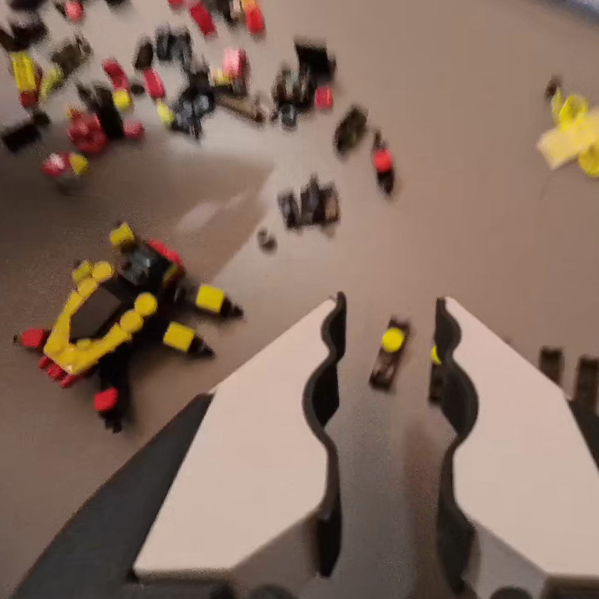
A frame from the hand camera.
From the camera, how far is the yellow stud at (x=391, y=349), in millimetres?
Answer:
Approximately 182 mm.
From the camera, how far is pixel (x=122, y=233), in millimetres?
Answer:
Approximately 226 mm.
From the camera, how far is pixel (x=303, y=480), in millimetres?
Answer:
Approximately 75 mm.
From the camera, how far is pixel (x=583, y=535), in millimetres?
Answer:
Approximately 58 mm.
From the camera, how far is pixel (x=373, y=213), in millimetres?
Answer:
Approximately 212 mm.
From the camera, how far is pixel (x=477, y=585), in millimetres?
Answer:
Approximately 66 mm.
